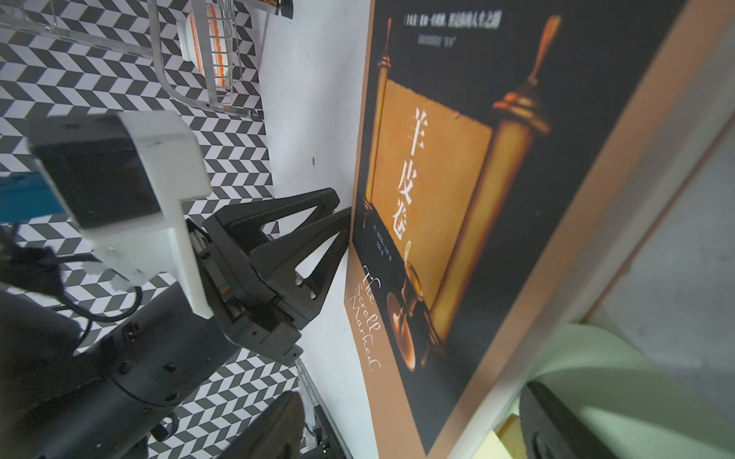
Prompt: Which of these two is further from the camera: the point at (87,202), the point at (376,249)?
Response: The point at (376,249).

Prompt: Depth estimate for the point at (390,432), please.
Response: 0.160 m.

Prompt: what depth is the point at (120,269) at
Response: 0.136 m.

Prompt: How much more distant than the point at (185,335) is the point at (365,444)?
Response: 0.095 m.

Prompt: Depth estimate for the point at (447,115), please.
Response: 0.086 m.

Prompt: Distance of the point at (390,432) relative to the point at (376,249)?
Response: 0.103 m.

